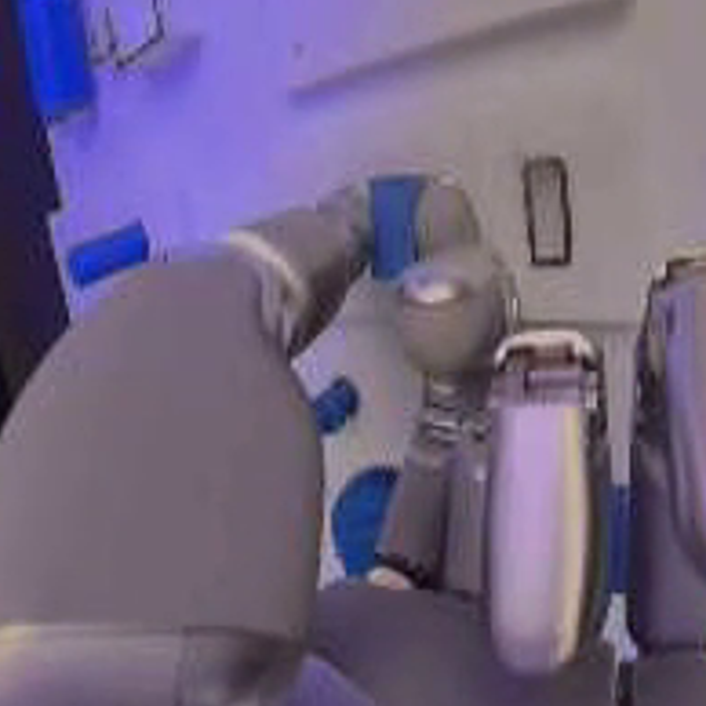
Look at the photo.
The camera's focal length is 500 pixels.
Query: Give me the depth of the spot at pixel (314,114).
Result: 16.2 cm
Query: Give me the depth of the spot at pixel (685,220).
Result: 10.9 cm
Query: Give me the depth of the spot at pixel (205,201).
Result: 20.9 cm
Query: Give me the depth of the spot at pixel (161,180).
Result: 22.3 cm
Query: Give me the depth of the spot at pixel (584,16).
Result: 10.7 cm
Query: Give me the depth of the spot at pixel (587,49).
Result: 10.9 cm
